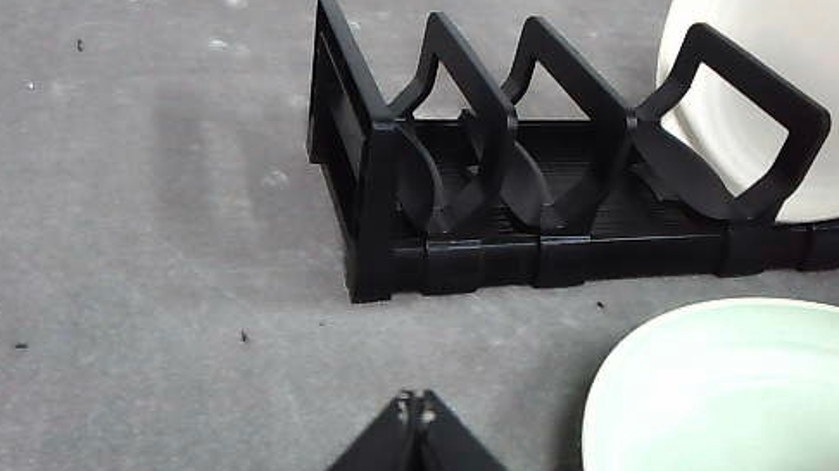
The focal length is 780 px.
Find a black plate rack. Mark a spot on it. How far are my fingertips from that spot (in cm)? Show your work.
Where the fingertips would meet: pixel (414, 418), depth ≈ 13.3 cm
Black plate rack: pixel (477, 199), depth ≈ 31.3 cm
Ahead = object depth - fingertip depth = 31.3 - 13.3 = 18.0 cm
Right of the fingertips ≈ 2.5 cm
Down from the fingertips ≈ -5.1 cm
Straight-line distance = √(ahead² + right² + down²) = √(18.0² + 2.5² + (-5.1)²) = 18.9 cm
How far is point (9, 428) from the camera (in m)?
0.24
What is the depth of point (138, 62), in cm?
43.9
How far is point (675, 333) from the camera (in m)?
0.29
